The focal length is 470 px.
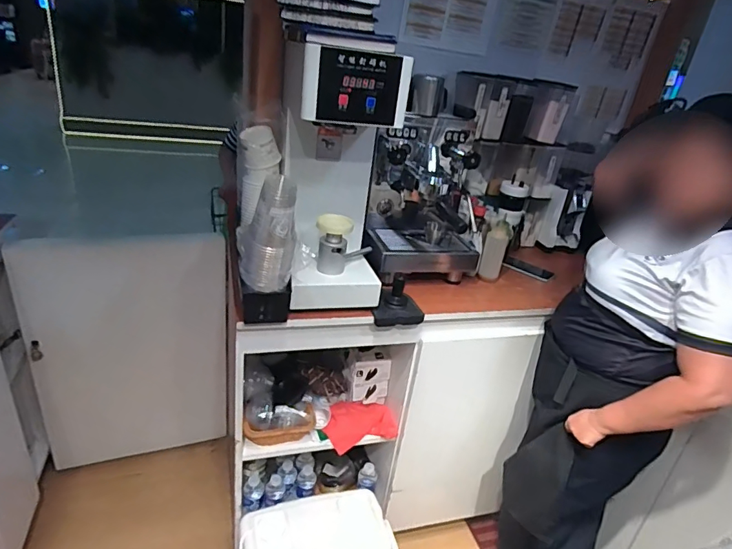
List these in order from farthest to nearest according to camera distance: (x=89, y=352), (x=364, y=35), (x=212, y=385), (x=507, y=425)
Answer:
1. (x=212, y=385)
2. (x=89, y=352)
3. (x=507, y=425)
4. (x=364, y=35)

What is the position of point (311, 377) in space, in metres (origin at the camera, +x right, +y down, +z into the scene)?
(-0.157, 0.299, 1.357)

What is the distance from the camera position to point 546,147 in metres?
1.543

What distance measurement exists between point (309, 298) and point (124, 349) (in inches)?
38.26

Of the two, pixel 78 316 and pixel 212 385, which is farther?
pixel 212 385

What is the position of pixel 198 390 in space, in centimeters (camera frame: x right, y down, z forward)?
(-64.1, 44.5, 179.6)

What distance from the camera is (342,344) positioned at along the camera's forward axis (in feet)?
3.810

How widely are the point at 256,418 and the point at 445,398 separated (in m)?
0.520

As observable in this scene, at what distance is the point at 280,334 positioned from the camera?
3.506 feet

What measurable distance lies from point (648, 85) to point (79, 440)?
2.395 m

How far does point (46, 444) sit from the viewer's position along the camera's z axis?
1608 mm

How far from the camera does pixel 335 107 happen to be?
0.897 m

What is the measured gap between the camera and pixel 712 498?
1162 millimetres

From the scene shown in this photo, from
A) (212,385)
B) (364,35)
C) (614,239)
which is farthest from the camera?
(212,385)

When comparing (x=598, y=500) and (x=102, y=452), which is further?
(x=102, y=452)

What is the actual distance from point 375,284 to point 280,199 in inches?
13.05

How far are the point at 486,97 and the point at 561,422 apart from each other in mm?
922

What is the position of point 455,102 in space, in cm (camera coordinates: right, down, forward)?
(25.0, -48.2, 131.1)

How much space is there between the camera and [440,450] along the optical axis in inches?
54.86

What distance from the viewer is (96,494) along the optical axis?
159.3cm

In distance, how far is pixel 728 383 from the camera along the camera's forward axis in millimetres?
857

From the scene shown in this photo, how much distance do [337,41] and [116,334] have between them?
51.02 inches
